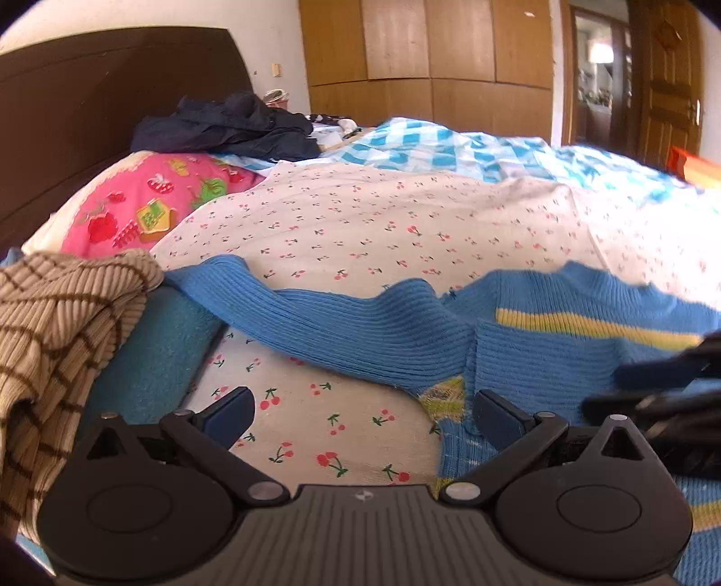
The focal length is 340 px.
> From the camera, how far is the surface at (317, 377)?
About 23.0cm.
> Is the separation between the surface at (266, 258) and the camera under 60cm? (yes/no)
Yes.
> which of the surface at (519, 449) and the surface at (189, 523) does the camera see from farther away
The surface at (519, 449).
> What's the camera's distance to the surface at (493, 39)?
About 149.5cm.
